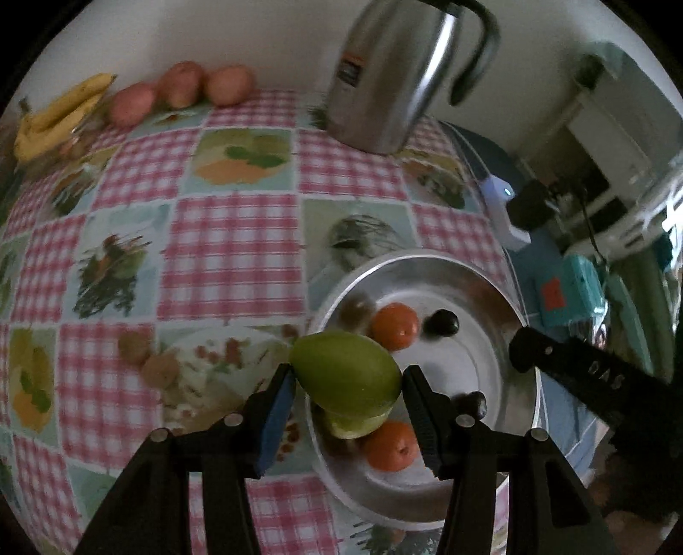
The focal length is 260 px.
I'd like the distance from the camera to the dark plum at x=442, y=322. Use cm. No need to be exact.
Looks like 21 centimeters.

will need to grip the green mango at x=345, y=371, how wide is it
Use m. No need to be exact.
Looks like 0.05 meters.

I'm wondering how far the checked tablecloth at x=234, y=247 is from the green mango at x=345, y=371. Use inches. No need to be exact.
They're about 6 inches apart.

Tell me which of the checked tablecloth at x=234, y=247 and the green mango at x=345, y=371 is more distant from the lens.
That would be the checked tablecloth.

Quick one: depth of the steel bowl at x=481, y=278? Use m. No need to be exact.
Somewhere near 0.22 meters.

